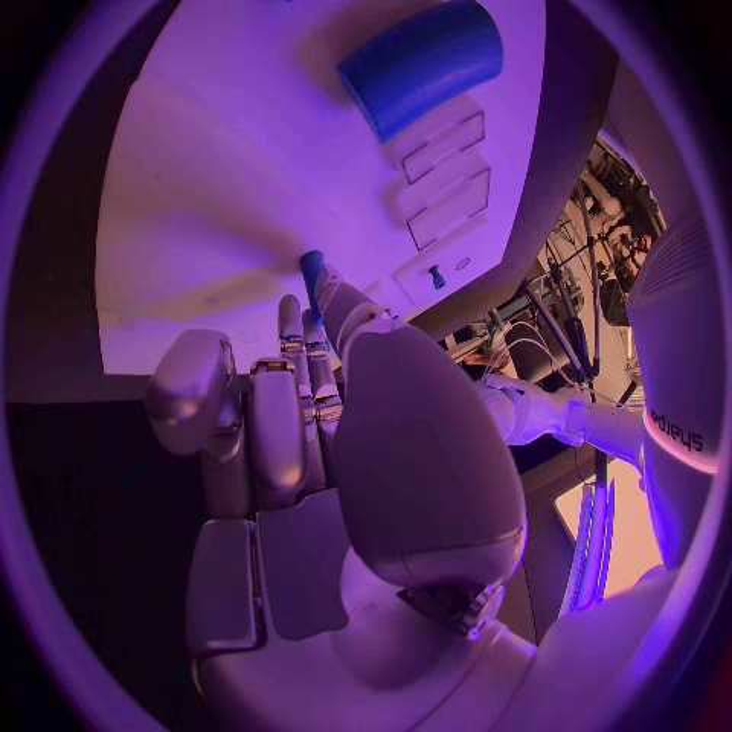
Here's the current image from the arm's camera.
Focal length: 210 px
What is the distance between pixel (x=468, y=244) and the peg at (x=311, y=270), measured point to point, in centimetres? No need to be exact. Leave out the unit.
18

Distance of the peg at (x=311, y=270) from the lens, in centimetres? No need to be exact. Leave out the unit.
13

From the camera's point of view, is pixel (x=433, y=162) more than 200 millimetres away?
No.

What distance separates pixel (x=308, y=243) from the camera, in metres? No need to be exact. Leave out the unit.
0.13

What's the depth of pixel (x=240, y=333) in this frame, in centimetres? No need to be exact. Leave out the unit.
18

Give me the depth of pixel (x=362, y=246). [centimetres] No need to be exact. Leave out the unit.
16

